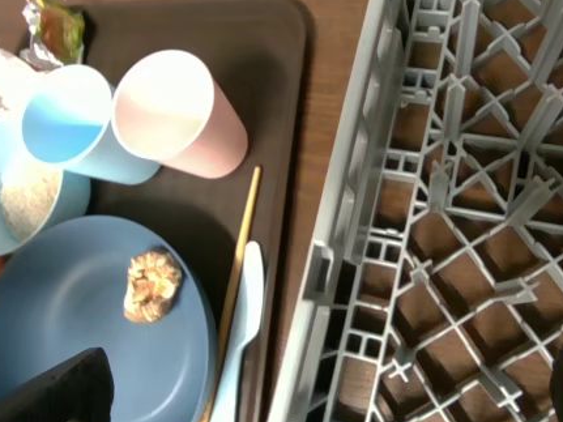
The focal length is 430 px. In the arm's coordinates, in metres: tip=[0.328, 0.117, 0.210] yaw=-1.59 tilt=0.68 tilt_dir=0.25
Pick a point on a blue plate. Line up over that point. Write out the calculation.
Blue plate: pixel (50, 314)
Going straight down, the gripper lands at: (399, 345)
Gap right in the image ~ -0.288 m
Gap up in the image ~ 0.019 m
Image right, in the arm's axes = (cos(yaw), sin(yaw)) = (cos(-1.59), sin(-1.59)) = (-0.019, -1.000)
Image up, in the arm's axes = (-sin(yaw), cos(yaw)) = (1.000, -0.019)
Move = gap right * image right + gap up * image up = -0.288 * (-0.019, -1.000) + 0.019 * (1.000, -0.019) = (0.024, 0.288) m
Target = tip + move = (0.328, 0.117) + (0.024, 0.288) = (0.352, 0.405) m
Distance to move = sqrt(0.024**2 + 0.288**2) = 0.289 m
Already lined up (within 0.02 m)? 0.289 >= 0.02, so no
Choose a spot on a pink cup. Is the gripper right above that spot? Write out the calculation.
Pink cup: pixel (178, 127)
Going straight down, the gripper lands at: (399, 345)
Gap right in the image ~ -0.165 m
Gap up in the image ~ 0.163 m
Image right, in the arm's axes = (cos(yaw), sin(yaw)) = (cos(-1.59), sin(-1.59)) = (-0.019, -1.000)
Image up, in the arm's axes = (-sin(yaw), cos(yaw)) = (1.000, -0.019)
Move = gap right * image right + gap up * image up = -0.165 * (-0.019, -1.000) + 0.163 * (1.000, -0.019) = (0.166, 0.162) m
Target = tip + move = (0.328, 0.117) + (0.166, 0.162) = (0.494, 0.279) m
Distance to move = sqrt(0.166**2 + 0.162**2) = 0.232 m
Lined up (within 0.02 m)? 0.232 >= 0.02, so no
